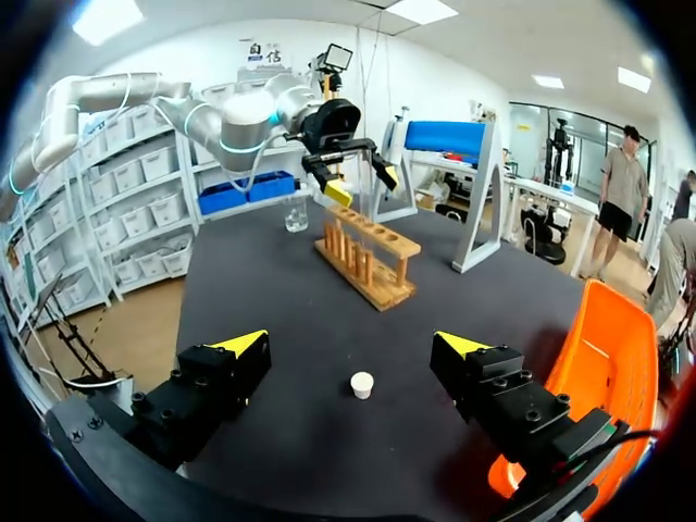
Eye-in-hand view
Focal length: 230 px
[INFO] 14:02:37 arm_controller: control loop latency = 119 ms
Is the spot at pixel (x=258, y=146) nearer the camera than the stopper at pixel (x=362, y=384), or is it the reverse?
the stopper at pixel (x=362, y=384)
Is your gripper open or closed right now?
My gripper is open, with its two jaws spread wide apart.
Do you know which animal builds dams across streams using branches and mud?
Beavers build dams across streams using branches and mud.
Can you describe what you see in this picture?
A dark table in a bright lab holds a wooden rack, a small white object, a clear container and an orange bin, with a robot arm reaching over it, shelves of bins along the wall and people off to the right.
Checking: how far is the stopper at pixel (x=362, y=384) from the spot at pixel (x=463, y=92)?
roughly 468.1 cm
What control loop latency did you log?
The logged control loop latency was 119 ms.
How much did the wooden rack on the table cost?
I can't tell what the wooden rack cost from a photo.
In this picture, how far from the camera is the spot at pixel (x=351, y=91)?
roughly 227.6 cm
